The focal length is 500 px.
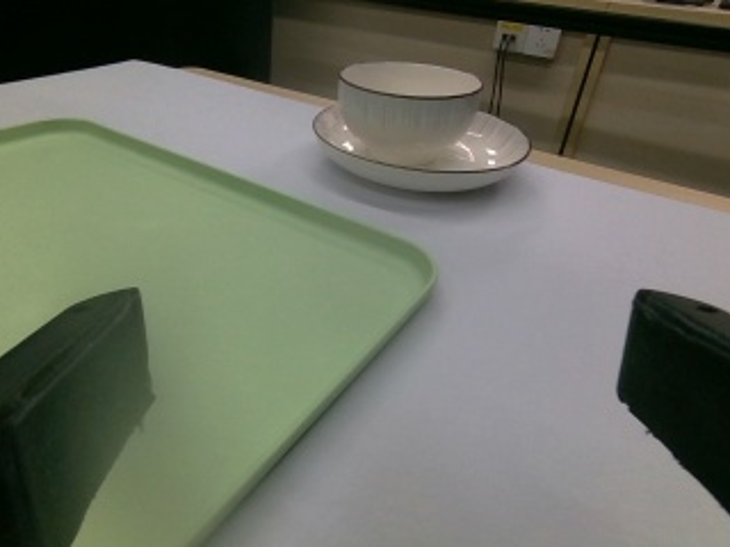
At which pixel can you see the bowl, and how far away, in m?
(409, 103), 0.346 m

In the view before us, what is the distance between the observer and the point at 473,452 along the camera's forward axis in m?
0.195

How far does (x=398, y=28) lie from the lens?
1.533 metres

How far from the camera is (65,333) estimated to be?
6.9cm

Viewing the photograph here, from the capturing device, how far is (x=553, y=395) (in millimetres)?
223

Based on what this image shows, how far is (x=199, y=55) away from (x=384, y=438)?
1.188m

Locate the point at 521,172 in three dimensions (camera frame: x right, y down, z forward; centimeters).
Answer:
(13.4, -8.8, 43.4)

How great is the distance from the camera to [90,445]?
69mm

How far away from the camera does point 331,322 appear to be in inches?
9.69

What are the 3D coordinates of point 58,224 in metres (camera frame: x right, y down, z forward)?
(-0.191, -0.031, 0.297)

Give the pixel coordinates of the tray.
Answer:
(85, 229)

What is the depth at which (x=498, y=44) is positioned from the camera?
1414 mm

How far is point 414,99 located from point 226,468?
0.879 ft

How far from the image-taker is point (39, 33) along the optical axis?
0.816 metres

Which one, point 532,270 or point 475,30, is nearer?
point 532,270

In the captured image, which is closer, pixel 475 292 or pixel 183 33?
pixel 475 292

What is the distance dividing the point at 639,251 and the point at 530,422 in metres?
0.186

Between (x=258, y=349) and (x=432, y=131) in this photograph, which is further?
(x=432, y=131)

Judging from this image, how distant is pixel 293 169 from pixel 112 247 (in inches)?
6.45
